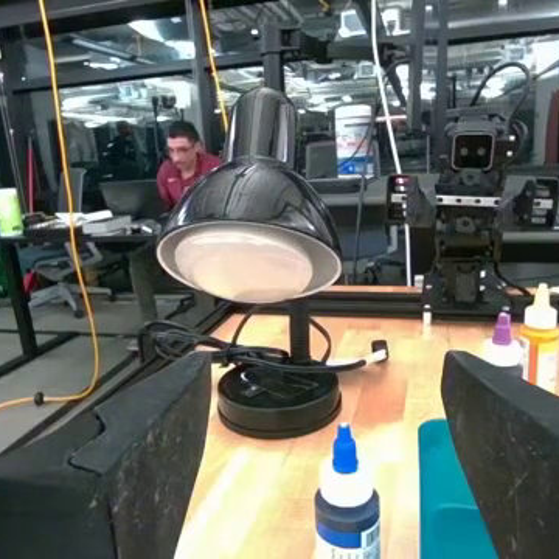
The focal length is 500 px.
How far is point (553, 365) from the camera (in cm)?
48.8
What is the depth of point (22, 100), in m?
3.69
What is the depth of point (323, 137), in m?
2.55
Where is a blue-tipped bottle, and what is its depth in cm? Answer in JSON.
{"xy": [348, 505], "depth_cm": 25.6}
